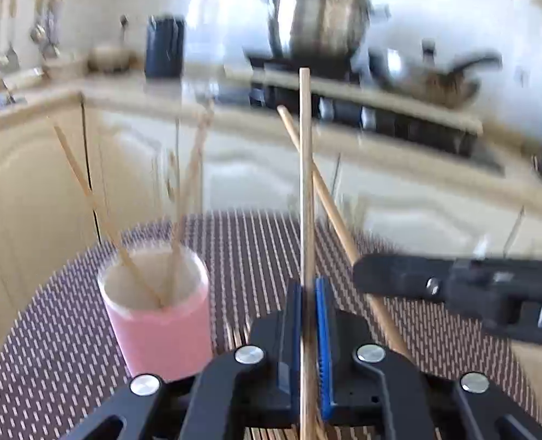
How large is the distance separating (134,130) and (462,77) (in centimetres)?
83.7

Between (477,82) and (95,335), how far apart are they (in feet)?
2.876

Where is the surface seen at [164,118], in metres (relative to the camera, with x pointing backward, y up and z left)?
(-0.783, 0.249, 0.270)

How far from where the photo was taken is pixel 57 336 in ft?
0.901

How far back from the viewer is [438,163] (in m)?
0.588

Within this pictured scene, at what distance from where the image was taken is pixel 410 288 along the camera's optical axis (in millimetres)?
128

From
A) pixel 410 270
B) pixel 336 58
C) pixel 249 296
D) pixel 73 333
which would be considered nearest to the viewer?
pixel 410 270

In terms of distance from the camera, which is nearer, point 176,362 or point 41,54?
point 176,362

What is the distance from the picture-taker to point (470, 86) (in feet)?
2.117

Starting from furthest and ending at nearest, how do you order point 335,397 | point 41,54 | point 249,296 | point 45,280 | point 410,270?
point 41,54 > point 45,280 > point 249,296 > point 410,270 > point 335,397

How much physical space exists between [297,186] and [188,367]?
54.3cm

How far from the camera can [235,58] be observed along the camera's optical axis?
1250 millimetres

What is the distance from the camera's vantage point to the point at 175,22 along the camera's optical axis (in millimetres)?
946

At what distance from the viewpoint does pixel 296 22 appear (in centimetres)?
73.5

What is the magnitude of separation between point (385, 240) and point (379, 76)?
0.410 m

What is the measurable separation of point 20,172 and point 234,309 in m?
0.802

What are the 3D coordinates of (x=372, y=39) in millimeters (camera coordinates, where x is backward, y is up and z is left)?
(-1008, 628, -342)

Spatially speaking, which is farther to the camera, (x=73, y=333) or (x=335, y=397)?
(x=73, y=333)

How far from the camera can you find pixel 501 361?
0.294m

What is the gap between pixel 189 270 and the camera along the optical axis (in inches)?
9.61

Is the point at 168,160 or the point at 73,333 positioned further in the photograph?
the point at 168,160

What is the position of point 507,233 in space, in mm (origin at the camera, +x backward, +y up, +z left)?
(-585, -35, -499)

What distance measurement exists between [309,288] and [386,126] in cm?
70.2
